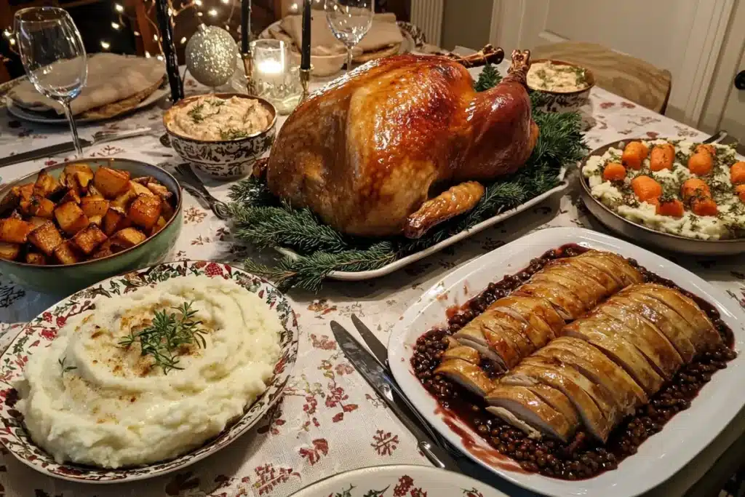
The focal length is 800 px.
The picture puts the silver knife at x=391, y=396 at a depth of 27.9 in.
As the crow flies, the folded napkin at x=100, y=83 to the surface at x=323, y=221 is 18.9 in.
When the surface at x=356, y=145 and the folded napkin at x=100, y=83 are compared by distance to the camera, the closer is the surface at x=356, y=145.
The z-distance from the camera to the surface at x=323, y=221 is 34.5 in.
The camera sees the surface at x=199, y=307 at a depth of 28.0 in.
